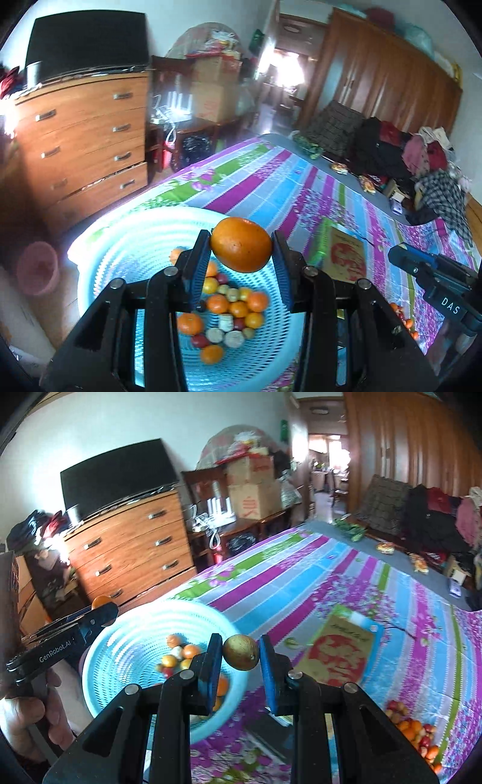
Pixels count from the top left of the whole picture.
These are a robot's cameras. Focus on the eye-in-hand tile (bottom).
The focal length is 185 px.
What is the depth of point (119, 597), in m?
1.009
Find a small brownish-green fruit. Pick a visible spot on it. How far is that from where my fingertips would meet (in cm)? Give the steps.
Where the fingertips would meet: at (242, 644), depth ≈ 12.9 cm
Small brownish-green fruit: at (241, 652), depth ≈ 11.0 cm
Forward = object depth - fingertip depth = 11.0 - 12.9 = -1.9 cm
Right of the fingertips ≈ -0.1 cm
Down from the fingertips ≈ 0.0 cm
Straight-line distance = √(forward² + right² + down²) = √((-1.9)² + (-0.1)² + 0.0²) = 1.9 cm
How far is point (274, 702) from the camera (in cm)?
6.7
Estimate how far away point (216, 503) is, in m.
1.428
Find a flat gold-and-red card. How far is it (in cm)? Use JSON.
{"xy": [340, 651], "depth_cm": 29.7}
